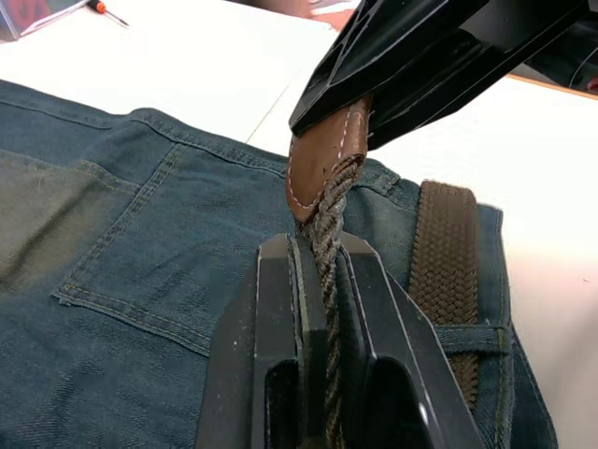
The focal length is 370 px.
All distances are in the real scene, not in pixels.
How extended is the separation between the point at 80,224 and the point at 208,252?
9.3 cm

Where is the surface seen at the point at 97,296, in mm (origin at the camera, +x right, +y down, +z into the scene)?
(-119, 43, 217)

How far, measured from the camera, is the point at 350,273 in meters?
0.07

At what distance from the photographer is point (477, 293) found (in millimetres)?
217

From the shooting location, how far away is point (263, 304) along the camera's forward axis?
65 millimetres

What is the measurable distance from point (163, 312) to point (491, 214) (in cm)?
22.8

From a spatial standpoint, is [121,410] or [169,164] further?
[169,164]

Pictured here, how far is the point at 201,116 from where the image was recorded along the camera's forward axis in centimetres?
35.7

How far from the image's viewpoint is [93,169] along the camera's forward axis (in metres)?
0.28

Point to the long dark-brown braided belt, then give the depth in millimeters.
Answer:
(328, 211), 79 millimeters

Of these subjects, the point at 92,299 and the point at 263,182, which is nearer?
the point at 92,299

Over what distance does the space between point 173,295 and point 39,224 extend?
0.11 meters

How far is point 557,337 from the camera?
232 mm

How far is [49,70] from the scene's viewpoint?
0.39 meters

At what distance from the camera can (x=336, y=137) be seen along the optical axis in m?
0.09

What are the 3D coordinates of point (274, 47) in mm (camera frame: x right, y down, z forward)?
(-31, -219, 459)

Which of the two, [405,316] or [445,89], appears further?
[445,89]

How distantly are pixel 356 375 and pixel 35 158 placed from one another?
1.072ft
